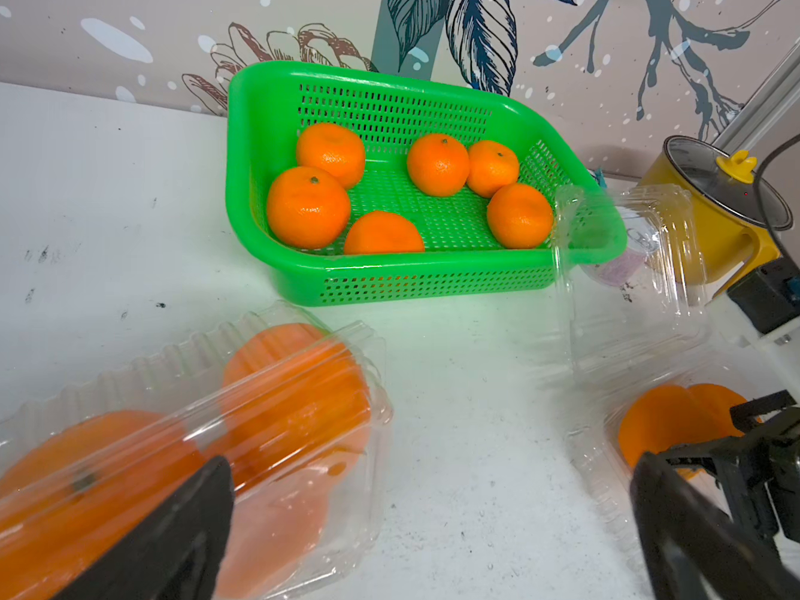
1. whats the distance gripper tips -> the green basket @ column 285, row 96
I need it in centimetres.
41.6cm
2. depth from camera for the container @ column 193, row 428
I need it in centimetres.
15.8cm
3. What's the horizontal offset of the container @ column 193, row 428 from the tool tip in this view in centimetres?
Left by 9.2cm
